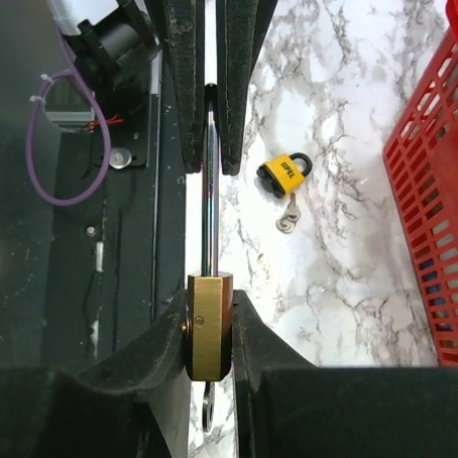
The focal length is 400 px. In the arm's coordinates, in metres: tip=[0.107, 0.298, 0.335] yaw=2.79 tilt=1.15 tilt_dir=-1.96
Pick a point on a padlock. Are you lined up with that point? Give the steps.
Padlock: at (281, 176)
Where the gripper would land if it went straight down: (213, 296)
Error right in the image ≈ 0.091 m
Error up in the image ≈ 0.190 m
Image right, in the arm's axes = (cos(yaw), sin(yaw)) = (cos(2.79), sin(2.79)) = (-0.939, 0.344)
Image up, in the arm's axes = (-sin(yaw), cos(yaw)) = (-0.344, -0.939)
Move = error right * image right + error up * image up = 0.091 * (-0.939, 0.344) + 0.190 * (-0.344, -0.939) = (-0.151, -0.147) m
Goal = tip + move = (0.107, 0.298) + (-0.151, -0.147) = (-0.044, 0.151) m
Distance to move = sqrt((-0.151)^2 + (-0.147)^2) = 0.211 m
Lined up (within 0.02 m)? 0.211 >= 0.02, so no
